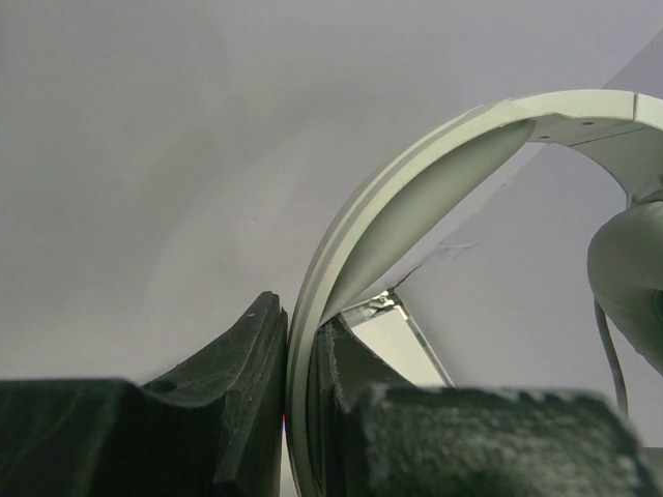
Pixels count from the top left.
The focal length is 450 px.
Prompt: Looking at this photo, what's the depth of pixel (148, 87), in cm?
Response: The depth is 17.4 centimeters.

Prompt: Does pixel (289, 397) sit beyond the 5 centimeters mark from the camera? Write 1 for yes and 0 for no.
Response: 1

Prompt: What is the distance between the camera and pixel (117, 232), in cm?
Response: Pixel (117, 232) sits about 24.0 centimeters away.

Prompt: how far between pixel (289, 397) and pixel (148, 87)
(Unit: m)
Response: They're about 0.133 meters apart.

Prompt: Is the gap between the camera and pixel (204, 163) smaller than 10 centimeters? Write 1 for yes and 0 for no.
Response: 0

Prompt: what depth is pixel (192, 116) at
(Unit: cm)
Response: The camera is 19.8 centimeters from pixel (192, 116).

